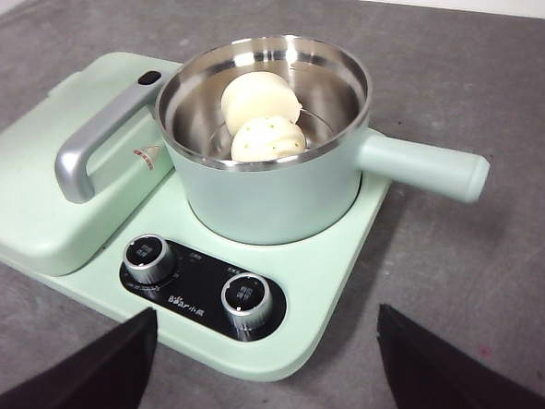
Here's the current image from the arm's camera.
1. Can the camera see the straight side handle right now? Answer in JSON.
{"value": true}
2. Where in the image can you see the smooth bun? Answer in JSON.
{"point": [256, 95]}
